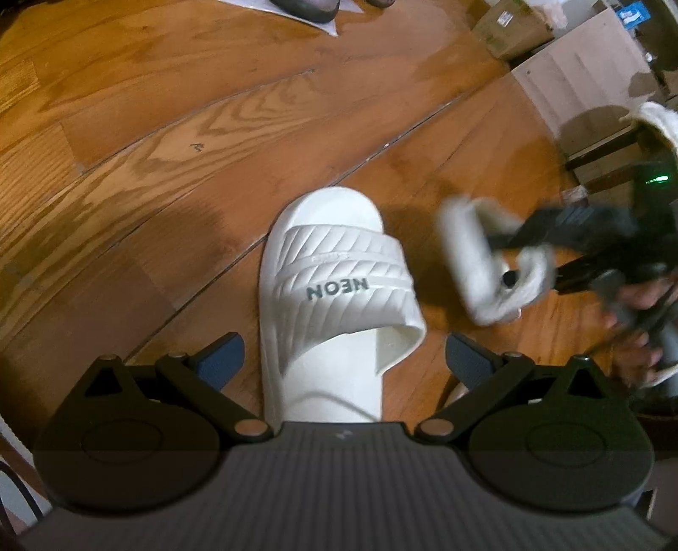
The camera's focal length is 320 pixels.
[request] Please compute the straight-line distance between the spot at pixel (146, 170) and the worn oak plank floor at (178, 140).
[reply] 4.1cm
[request] Identify whichever of the spot at pixel (588, 304) and the spot at pixel (282, 226) lies farther from the camera.
[reply] the spot at pixel (588, 304)
[request] Which one is less deep in the scene, the spot at pixel (447, 143) or the spot at pixel (583, 282)?
[reply] the spot at pixel (583, 282)
[request] Quick sanity check: the spot at pixel (164, 157) more than 14cm out from the camera? (Y/N)
[reply] Y
[request] Distance of the worn oak plank floor at (178, 140) from camera < 10cm? (Y/N)
[reply] N
